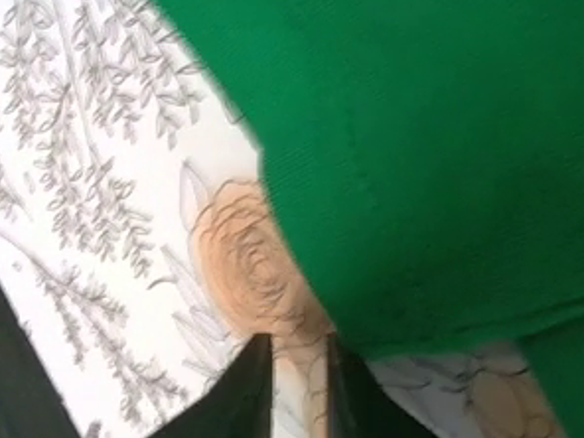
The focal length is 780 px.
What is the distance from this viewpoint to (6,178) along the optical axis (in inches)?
8.47

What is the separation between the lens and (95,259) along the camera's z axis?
199 millimetres

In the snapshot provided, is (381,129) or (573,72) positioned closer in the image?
(573,72)

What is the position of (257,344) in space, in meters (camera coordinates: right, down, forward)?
(-0.006, 0.022, 0.136)

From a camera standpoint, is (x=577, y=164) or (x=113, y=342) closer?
(x=577, y=164)

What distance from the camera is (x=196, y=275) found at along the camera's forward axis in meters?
0.174

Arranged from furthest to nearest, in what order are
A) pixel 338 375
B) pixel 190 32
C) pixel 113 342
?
pixel 113 342, pixel 190 32, pixel 338 375

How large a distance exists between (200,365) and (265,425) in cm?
6.7

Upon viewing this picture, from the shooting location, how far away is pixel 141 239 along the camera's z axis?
0.183 metres

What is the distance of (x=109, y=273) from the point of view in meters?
0.197

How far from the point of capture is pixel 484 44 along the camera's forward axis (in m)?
0.104

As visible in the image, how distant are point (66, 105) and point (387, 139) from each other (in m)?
0.095

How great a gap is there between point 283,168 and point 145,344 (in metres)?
0.082

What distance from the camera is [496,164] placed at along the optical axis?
4.25 inches

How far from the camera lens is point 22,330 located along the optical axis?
24.1 cm

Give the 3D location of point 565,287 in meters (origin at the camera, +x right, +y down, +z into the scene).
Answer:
(0.037, 0.009, 0.105)

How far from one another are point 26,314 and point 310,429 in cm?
11.2

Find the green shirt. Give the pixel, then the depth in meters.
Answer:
[561, 26], 0.097 meters
